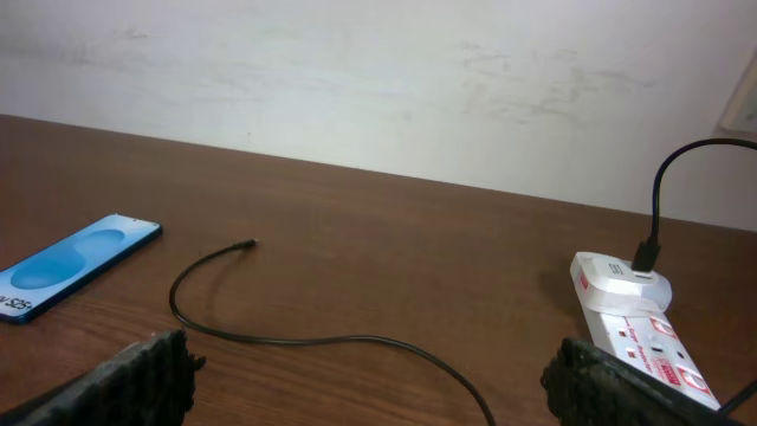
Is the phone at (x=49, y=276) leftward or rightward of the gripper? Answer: left
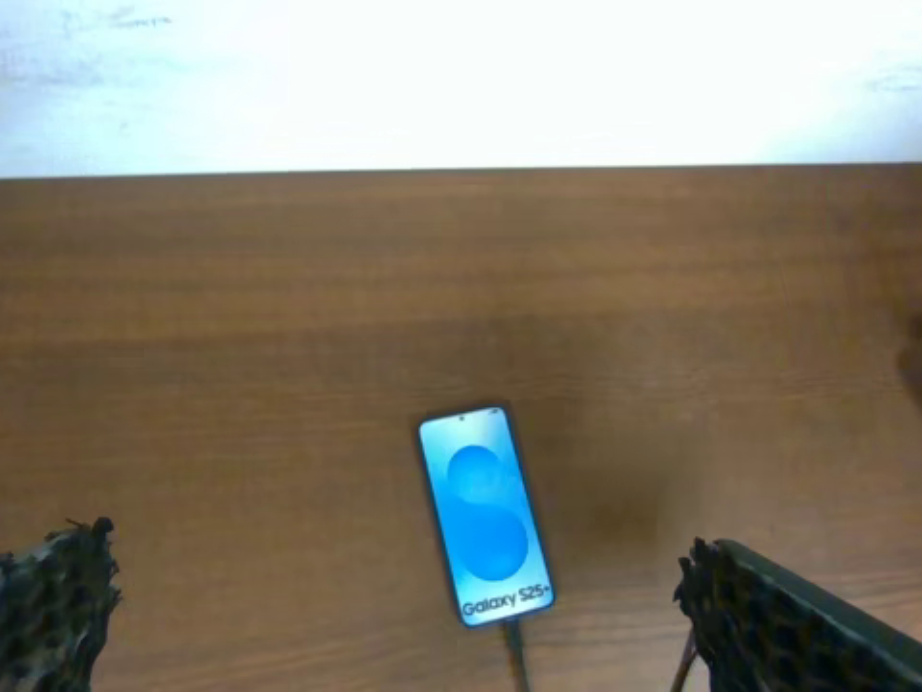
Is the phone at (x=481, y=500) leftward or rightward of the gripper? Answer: right
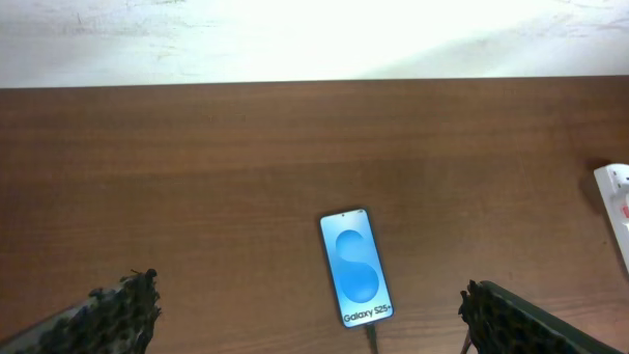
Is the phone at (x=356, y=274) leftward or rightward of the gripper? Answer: right
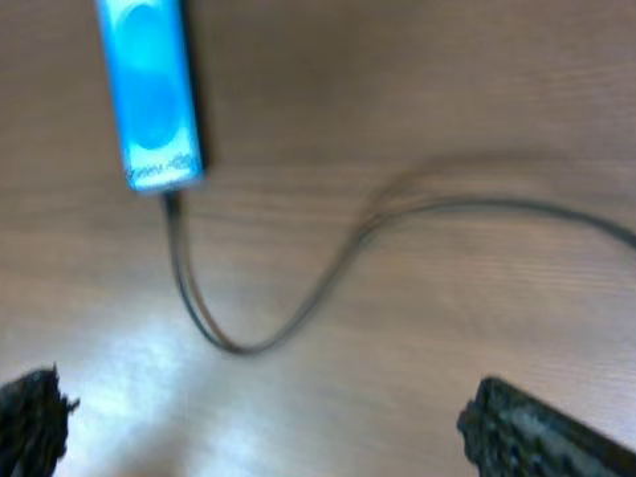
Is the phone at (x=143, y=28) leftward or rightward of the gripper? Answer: left
